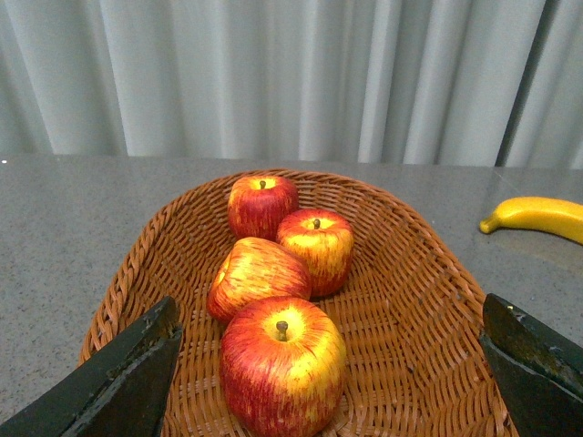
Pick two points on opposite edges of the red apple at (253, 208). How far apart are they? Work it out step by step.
Real size ≈ 6.5 cm
Edges: (228, 208), (298, 208)
Size in the image = 298 − 228 = 70 px
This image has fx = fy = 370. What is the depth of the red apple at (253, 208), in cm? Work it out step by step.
Depth = focal length × real size ÷ size in the image = 370 × 6.5 ÷ 70 = 34.4 cm
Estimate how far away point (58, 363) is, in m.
0.260
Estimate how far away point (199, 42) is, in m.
0.569
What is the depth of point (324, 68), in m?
0.572
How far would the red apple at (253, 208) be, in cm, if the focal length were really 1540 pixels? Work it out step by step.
Depth = focal length × real size ÷ size in the image = 1540 × 6.5 ÷ 70 = 143.0 cm
